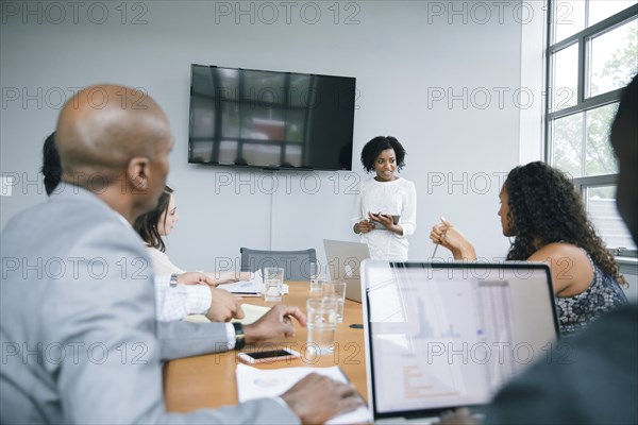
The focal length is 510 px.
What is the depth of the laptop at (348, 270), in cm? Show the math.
Edges: (348, 241), (348, 299)
Physical span ≈ 26.0 cm
Span in the image = 299 - 241 = 58 px
Depth = focal length * physical span / span in the image = 510 * 26.0 / 58 = 228.6 cm
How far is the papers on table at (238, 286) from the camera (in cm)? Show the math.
Edges: (217, 288), (261, 271)
Physical span ≈ 22.1 cm
Span in the image = sqrt((261 - 217)^2 + (288 - 271)^2) = 47 px
Depth = focal length * physical span / span in the image = 510 * 22.1 / 47 = 239.8 cm
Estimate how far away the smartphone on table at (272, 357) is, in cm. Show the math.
Edges: (239, 359), (299, 353)
Physical span ≈ 15.1 cm
Span in the image = sqrt((299 - 239)^2 + (359 - 353)^2) = 60 px
Depth = focal length * physical span / span in the image = 510 * 15.1 / 60 = 128.3 cm
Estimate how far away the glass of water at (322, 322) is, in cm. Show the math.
Edges: (323, 297), (323, 355)
Physical span ≈ 15.4 cm
Span in the image = 355 - 297 = 58 px
Depth = focal length * physical span / span in the image = 510 * 15.4 / 58 = 135.4 cm
